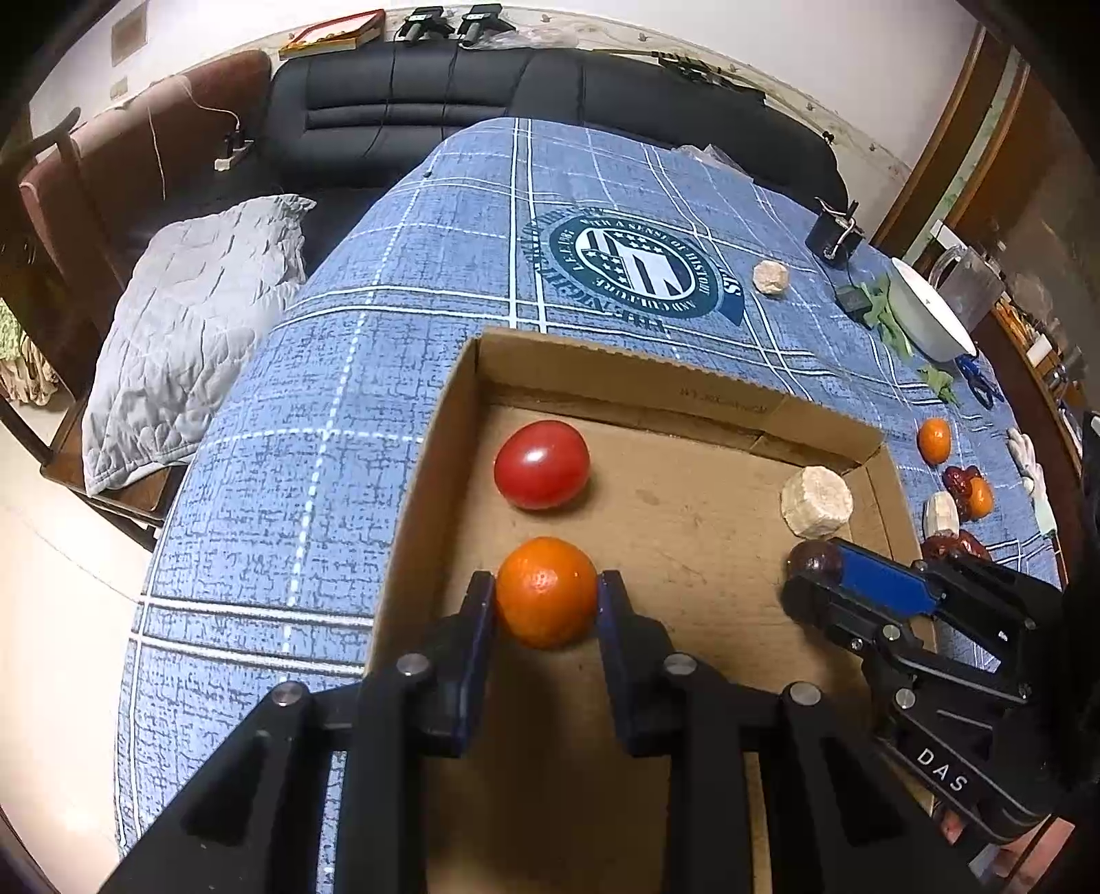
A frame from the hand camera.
- Planning a pinch grasp on the red tomato @ (x=540, y=470): how wide is it? (in cm) A rough figure will do.
- 3 cm.
- What is the direct line distance between the shallow cardboard box @ (x=693, y=451) and the red tomato @ (x=540, y=470)? (in cm) A rough figure will do.
- 8 cm.
- Estimate the camera's range to the red tomato @ (x=540, y=470). (in cm) A rough figure will do.
- 13 cm.
- In this picture, how far from the camera is the shallow cardboard box @ (x=693, y=451)? (in cm) A rough figure will do.
- 17 cm.
